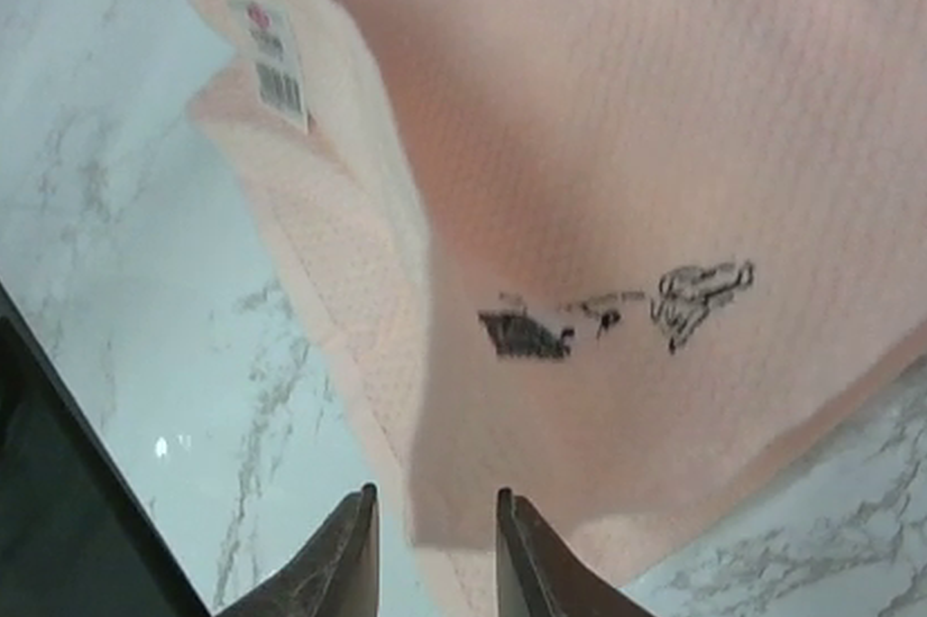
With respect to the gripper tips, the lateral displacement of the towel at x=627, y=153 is 2.0 inches right.
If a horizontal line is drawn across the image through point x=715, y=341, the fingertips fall below it.
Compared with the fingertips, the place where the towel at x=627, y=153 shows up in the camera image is higher.
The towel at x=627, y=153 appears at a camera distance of 9.4 inches.
